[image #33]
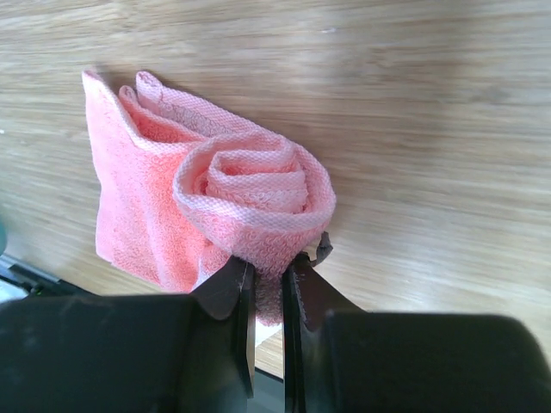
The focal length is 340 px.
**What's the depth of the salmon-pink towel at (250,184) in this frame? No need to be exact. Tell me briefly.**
About 12 centimetres.

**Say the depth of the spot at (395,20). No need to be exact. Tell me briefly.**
Maybe 10 centimetres.

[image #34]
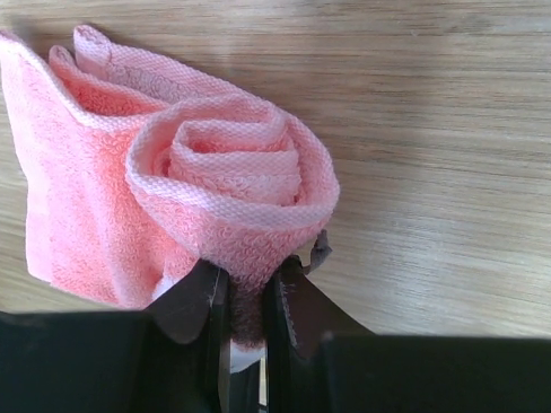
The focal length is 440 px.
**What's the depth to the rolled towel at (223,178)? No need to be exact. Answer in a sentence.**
Its depth is about 12 centimetres.

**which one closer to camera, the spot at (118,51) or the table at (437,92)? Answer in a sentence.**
The table at (437,92) is in front.

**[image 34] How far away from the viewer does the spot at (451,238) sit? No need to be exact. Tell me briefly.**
Estimated at 15 centimetres.

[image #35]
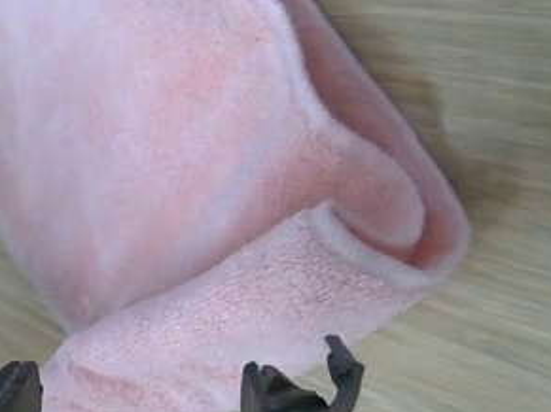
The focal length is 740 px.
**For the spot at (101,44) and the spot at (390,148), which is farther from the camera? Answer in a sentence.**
The spot at (101,44) lies farther out.

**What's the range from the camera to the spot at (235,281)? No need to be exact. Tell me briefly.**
24 centimetres, roughly.

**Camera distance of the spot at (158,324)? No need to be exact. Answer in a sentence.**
The camera is 24 centimetres from the spot at (158,324).

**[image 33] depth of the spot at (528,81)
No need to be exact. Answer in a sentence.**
Its depth is about 9 centimetres.

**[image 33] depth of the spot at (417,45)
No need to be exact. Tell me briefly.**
Estimated at 10 centimetres.

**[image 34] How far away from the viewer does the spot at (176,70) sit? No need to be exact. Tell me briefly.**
Somewhere near 14 centimetres.

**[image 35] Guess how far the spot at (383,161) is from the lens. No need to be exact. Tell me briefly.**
Close to 23 centimetres.

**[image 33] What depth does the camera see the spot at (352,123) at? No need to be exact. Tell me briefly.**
About 12 centimetres from the camera.

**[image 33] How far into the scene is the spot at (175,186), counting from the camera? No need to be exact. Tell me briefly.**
About 12 centimetres.

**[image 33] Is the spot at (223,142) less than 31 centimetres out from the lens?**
yes

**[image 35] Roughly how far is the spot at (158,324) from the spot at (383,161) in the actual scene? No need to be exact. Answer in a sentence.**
That's roughly 9 centimetres.

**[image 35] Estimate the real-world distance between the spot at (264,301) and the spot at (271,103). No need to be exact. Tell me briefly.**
Best guess: 6 centimetres.

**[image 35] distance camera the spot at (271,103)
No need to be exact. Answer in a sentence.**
It's 24 centimetres away.

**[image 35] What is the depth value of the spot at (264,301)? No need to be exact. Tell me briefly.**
Close to 23 centimetres.

